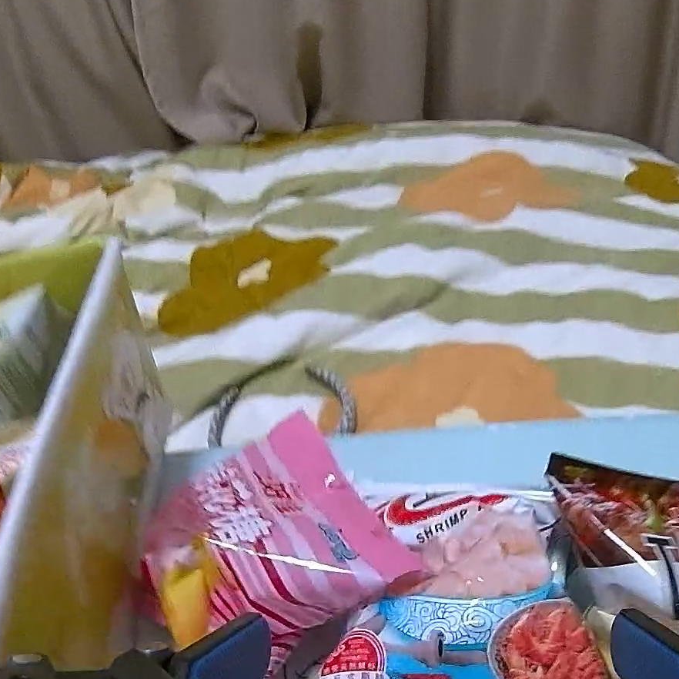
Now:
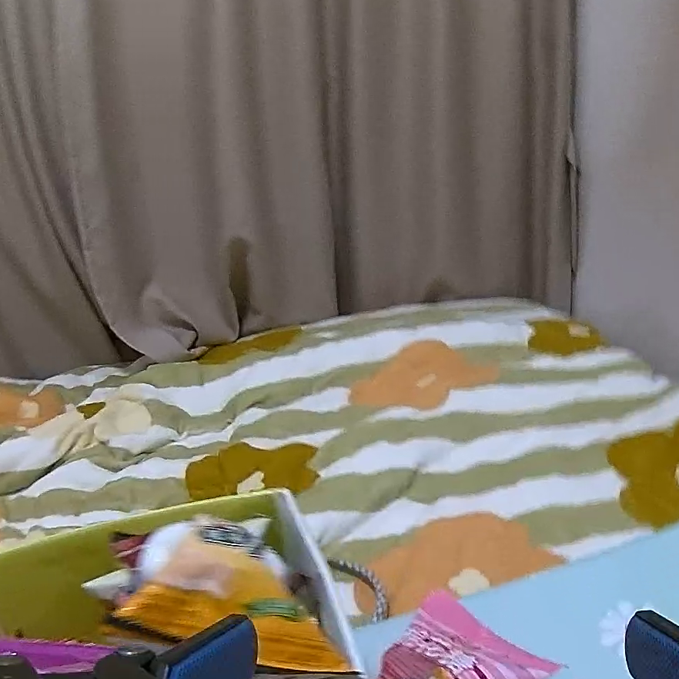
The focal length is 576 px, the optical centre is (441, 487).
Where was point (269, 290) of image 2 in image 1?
[343, 83]
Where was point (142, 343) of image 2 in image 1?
[189, 126]
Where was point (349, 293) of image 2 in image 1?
[440, 102]
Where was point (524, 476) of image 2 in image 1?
[575, 317]
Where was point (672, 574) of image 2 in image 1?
out of view
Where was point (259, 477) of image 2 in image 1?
[265, 267]
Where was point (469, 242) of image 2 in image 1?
[582, 68]
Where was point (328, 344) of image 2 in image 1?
[391, 140]
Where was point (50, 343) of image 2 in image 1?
[103, 127]
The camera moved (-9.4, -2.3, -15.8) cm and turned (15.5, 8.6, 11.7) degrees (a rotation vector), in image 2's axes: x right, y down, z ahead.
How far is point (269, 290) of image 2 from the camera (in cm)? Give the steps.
Match in image 1: (343, 83)
Lens distortion: too large to triangulate
Depth by eye ~ 126.9 cm
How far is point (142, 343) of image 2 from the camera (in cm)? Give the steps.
Match in image 1: (189, 126)
Lens distortion: too large to triangulate
Depth by eye ~ 110.8 cm
